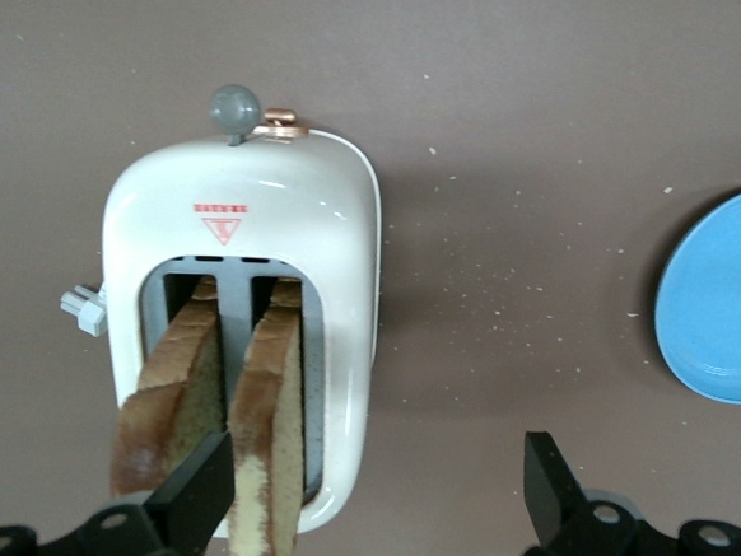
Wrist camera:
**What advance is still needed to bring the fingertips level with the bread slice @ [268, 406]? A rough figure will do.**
The fingertips would draw even with the bread slice @ [268, 406] after a forward move of 3 centimetres.

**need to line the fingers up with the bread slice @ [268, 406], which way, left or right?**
To reach the bread slice @ [268, 406], the hand has to go left.

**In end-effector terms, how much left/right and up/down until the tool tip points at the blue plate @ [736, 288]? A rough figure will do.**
The sideways and vertical offset from the gripper's axis to the blue plate is 29 centimetres right and 1 centimetre up.

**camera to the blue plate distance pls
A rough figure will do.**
In this image, the depth of the blue plate is roughly 42 centimetres.

